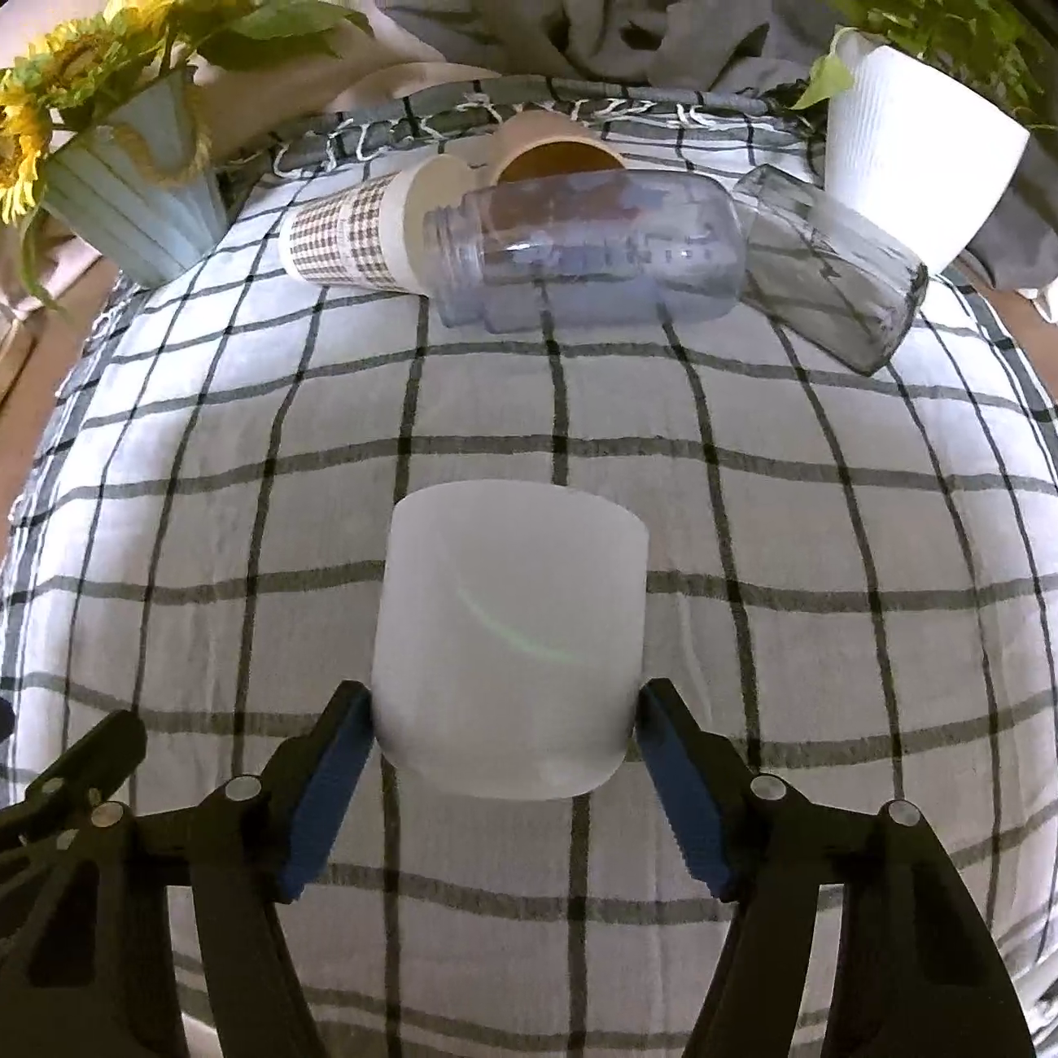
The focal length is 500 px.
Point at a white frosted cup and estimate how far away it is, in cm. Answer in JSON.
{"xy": [509, 642], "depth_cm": 9.4}
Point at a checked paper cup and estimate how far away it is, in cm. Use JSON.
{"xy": [355, 237], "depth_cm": 18.1}
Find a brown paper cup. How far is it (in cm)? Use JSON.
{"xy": [553, 159], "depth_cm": 17.2}
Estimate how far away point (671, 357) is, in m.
0.192
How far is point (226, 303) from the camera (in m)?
0.252
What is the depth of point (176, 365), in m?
0.237
